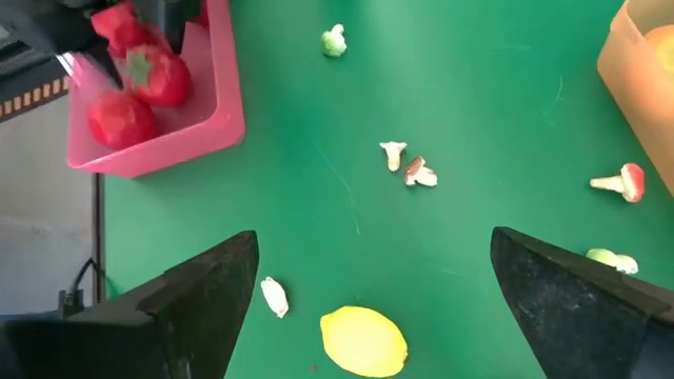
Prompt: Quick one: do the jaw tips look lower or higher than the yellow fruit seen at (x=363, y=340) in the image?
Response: higher

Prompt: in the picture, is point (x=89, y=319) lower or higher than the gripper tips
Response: lower

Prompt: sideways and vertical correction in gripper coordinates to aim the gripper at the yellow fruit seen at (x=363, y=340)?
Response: 11 millimeters right, 146 millimeters down

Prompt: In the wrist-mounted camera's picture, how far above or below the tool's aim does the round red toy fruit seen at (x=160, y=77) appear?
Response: 38 millimeters up

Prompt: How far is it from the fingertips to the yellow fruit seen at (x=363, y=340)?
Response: 183 millimeters

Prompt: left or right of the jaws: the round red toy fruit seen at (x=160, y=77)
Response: left

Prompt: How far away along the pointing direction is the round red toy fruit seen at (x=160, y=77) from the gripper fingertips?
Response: 298 millimeters

